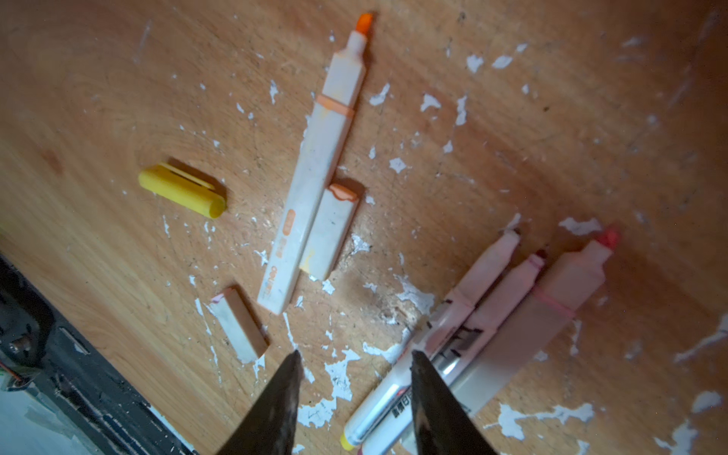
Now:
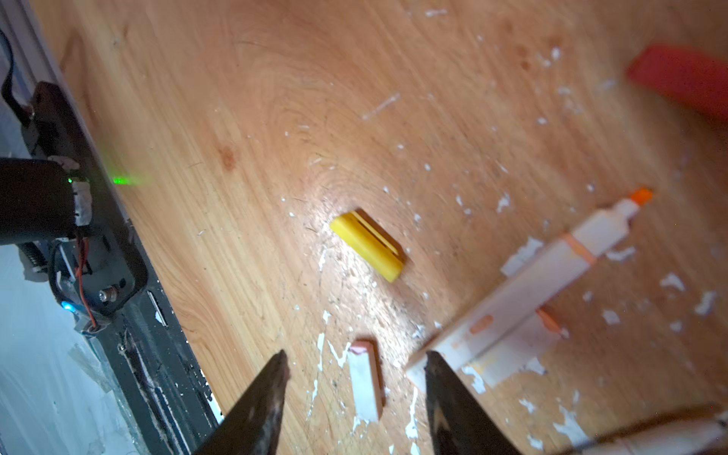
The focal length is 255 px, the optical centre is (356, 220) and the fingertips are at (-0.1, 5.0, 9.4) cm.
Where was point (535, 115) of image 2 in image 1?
out of view
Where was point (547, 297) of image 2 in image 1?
[327, 167]
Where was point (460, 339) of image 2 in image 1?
[280, 246]
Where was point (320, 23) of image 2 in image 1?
out of view
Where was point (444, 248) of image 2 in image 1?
[248, 163]
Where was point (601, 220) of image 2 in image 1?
[336, 64]
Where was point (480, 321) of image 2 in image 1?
[287, 219]
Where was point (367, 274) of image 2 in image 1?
[204, 222]
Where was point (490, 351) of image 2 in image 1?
[307, 245]
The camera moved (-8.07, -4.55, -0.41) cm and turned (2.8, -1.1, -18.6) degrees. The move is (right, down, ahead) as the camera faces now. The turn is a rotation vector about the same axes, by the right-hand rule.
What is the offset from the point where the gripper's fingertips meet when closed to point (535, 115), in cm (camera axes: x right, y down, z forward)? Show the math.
Same point in image 1: out of view, so can't triangulate
Depth ≈ 10.5 cm
Right of the camera ≈ 7.4 cm
Down from the camera ≈ -4.1 cm
From the fingertips = (right, down, depth) - fingertips = (7.4, -4.1, 10.5) - (-0.1, 5.0, 9.4) = (7.5, -9.1, 1.1) cm
Between the fingers? no
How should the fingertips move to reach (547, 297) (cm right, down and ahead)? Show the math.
Same point in image 1: (327, 167)
Lens distortion: small
With the camera's turn undone = (327, 167) rotated by (-2.8, 1.1, 18.6) degrees = (348, 174)
Shift in x = 348 - 547 = -199 px
Pixels from centre = 348 - 356 = -8 px
Depth = (focal length · move right - pixels from centre · move ahead) / shift = (255 · (-8.07) - (-8) · (-0.41)) / (-199) = (-2057.85 - 3.28) / (-199) = -2061.13 / (-199) = 10.4 cm
Right of the camera = (x - centre x) · depth / focal length = (547 - 356) · 10.4 / 255 = 7.8 cm
Down from the camera = (y - centre y) · depth / focal length = (297 - 220) · 10.4 / 255 = 3.1 cm
From the fingertips = (right, down, depth) - fingertips = (7.8, 3.1, 10.4) - (-0.1, 5.0, 9.4) = (7.9, -1.9, 1.0) cm
Between the fingers? no
